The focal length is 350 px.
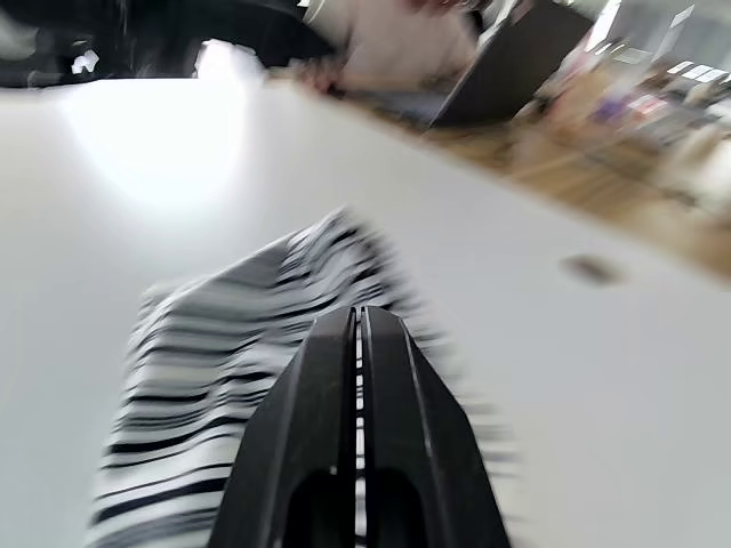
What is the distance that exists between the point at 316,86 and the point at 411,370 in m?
0.761

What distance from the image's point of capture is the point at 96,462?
14.7 cm

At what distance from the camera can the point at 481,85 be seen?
597mm

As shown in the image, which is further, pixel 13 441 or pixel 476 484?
pixel 13 441

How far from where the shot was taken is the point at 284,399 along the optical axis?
65 millimetres

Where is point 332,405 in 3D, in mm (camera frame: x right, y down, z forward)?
(-6, 20, 62)

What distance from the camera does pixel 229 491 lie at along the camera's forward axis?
5.7 centimetres

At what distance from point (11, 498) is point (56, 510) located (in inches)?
0.80

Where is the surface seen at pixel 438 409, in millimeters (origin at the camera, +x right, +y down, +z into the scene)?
(13, 20, 62)

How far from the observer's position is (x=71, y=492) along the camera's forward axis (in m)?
0.138

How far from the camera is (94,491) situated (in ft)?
0.456

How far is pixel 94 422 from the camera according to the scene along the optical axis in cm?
15.8

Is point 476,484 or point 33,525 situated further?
point 33,525

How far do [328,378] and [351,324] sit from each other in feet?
0.059

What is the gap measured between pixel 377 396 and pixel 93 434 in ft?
0.527

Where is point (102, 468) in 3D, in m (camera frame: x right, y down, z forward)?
(-0.110, 0.073, 0.145)

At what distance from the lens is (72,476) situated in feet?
0.467

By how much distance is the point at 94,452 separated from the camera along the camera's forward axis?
0.150 meters

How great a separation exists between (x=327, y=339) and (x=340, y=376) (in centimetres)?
1.1

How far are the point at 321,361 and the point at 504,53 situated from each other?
0.674m
